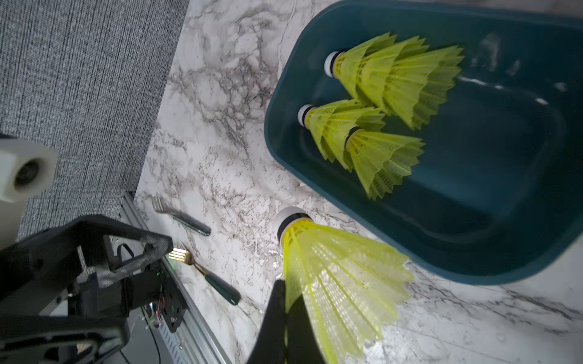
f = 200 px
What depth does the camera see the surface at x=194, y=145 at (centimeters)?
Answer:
~44.1 cm.
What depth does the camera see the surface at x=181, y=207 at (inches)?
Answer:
~17.8 in.
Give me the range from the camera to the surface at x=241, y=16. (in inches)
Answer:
~15.3 in.
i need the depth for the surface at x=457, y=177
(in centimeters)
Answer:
~18.8 cm.
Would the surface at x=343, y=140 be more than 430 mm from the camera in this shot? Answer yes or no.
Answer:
No.
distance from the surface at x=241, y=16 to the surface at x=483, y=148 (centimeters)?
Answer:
~42.3 cm.
